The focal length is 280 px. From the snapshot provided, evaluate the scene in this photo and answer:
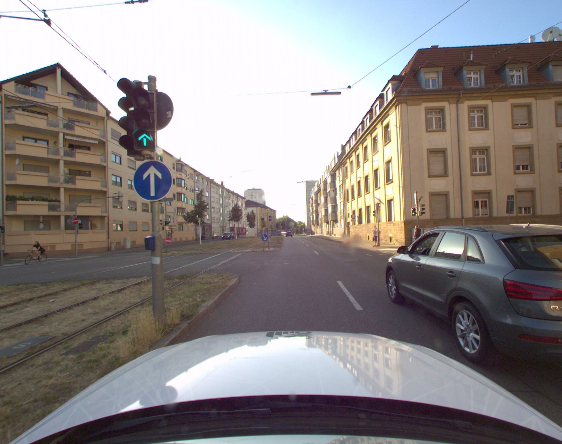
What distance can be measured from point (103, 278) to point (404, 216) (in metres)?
20.0

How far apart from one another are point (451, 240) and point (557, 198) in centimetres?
2558

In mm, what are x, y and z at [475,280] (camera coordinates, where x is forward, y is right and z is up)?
(3018, 2133, -633)

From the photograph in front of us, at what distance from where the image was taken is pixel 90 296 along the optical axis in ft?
22.1

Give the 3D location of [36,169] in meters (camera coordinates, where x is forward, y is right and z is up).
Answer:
(28.72, -24.72, 5.26)

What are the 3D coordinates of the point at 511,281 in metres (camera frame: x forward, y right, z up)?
(2.65, 2.23, -0.57)

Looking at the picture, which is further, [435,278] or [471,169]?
[471,169]

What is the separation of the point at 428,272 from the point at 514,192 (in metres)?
23.6

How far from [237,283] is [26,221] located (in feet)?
102

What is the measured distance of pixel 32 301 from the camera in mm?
6579

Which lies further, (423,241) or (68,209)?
(68,209)

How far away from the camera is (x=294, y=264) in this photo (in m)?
12.3

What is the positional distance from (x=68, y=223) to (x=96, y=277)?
79.7ft

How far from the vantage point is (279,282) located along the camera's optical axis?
815 centimetres

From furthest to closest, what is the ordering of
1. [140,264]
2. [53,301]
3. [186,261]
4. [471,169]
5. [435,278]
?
1. [471,169]
2. [186,261]
3. [140,264]
4. [53,301]
5. [435,278]

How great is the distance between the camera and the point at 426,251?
16.3 ft

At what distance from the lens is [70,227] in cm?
2858

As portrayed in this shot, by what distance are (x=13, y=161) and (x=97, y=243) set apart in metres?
10.5

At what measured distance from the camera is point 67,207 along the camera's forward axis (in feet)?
93.6

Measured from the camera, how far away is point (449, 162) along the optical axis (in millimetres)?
21586

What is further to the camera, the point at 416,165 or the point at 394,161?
the point at 394,161

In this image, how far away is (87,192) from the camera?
3152 centimetres

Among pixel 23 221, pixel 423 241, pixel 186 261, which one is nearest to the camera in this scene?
pixel 423 241
